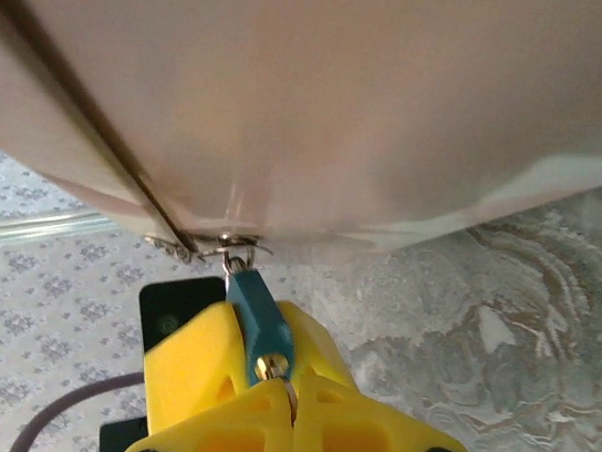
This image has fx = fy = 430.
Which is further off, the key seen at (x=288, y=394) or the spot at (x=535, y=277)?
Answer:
spot at (x=535, y=277)
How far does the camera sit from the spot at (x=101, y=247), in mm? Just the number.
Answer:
786
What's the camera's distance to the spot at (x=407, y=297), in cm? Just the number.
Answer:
24.7
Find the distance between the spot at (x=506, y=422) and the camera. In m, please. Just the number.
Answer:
0.167
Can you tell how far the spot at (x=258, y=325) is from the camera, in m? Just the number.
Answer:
0.097
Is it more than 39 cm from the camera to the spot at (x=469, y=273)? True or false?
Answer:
false
